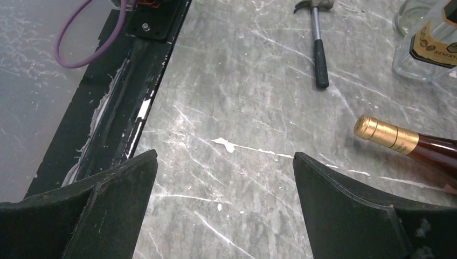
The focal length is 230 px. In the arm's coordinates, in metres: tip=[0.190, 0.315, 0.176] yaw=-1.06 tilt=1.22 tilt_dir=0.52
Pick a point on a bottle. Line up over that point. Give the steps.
Bottle: at (426, 50)
Going straight down, the gripper lands at: (231, 186)
Offset right in the picture ≈ 0.254 m
Offset up in the picture ≈ 0.164 m
Picture right, in the arm's axes = (cos(yaw), sin(yaw)) = (cos(-1.06), sin(-1.06)) = (0.489, -0.872)
Picture up, in the arm's axes = (-sin(yaw), cos(yaw)) = (0.872, 0.489)
Move = offset right × picture right + offset up × picture up = 0.254 × (0.489, -0.872) + 0.164 × (0.872, 0.489) = (0.267, -0.141) m
Goal = tip + move = (0.190, 0.315) + (0.267, -0.141) = (0.457, 0.174) m
Distance to move = √(0.267² + (-0.141)²) = 0.302 m
Already lined up (within 0.02 m)? 0.302 ≥ 0.02, so no
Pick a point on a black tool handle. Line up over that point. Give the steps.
Black tool handle: at (321, 74)
Going straight down, the gripper lands at: (231, 186)
Offset right in the picture ≈ 0.133 m
Offset up in the picture ≈ 0.160 m
Picture right, in the arm's axes = (cos(yaw), sin(yaw)) = (cos(-1.06), sin(-1.06)) = (0.489, -0.872)
Picture up, in the arm's axes = (-sin(yaw), cos(yaw)) = (0.872, 0.489)
Move = offset right × picture right + offset up × picture up = 0.133 × (0.489, -0.872) + 0.160 × (0.872, 0.489) = (0.205, -0.038) m
Goal = tip + move = (0.190, 0.315) + (0.205, -0.038) = (0.395, 0.277) m
Distance to move = √(0.205² + (-0.038)²) = 0.208 m
Already lined up (within 0.02 m)? 0.208 ≥ 0.02, so no
